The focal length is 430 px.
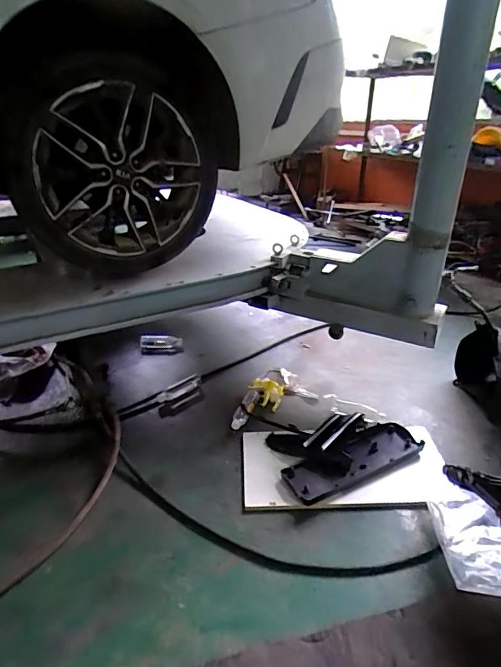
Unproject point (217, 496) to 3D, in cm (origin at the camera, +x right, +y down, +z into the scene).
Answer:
(-10.3, 50.6, 134.5)

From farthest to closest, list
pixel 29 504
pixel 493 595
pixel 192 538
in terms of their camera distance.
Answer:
pixel 29 504
pixel 192 538
pixel 493 595

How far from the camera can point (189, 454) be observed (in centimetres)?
155.3

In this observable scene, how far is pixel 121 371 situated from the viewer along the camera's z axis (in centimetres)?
209.9

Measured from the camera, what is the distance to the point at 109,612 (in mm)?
1037

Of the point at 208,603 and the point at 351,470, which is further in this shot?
the point at 351,470

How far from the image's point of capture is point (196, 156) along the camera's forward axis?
1.546 meters

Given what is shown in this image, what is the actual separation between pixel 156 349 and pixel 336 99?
5.178ft

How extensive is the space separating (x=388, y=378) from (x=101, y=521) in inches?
49.13

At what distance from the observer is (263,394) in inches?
68.89

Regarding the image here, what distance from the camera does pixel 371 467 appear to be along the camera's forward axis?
55.09 inches

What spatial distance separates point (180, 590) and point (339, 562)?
1.356 ft

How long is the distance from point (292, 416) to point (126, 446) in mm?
646

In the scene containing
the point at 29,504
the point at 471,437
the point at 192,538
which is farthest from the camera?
the point at 471,437

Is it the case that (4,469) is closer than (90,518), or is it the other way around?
(90,518)

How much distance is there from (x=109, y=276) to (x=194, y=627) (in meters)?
1.110

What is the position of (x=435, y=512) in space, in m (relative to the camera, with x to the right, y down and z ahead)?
(0.540, 0.521, 1.258)

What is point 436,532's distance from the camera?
121.1 cm

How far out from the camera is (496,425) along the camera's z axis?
151.1 cm

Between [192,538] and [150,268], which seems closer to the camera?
[192,538]

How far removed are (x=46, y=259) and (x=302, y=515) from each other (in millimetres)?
1702

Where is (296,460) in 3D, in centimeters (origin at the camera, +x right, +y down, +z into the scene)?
(15.4, 42.4, 144.3)

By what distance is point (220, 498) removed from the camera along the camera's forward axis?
133.6cm
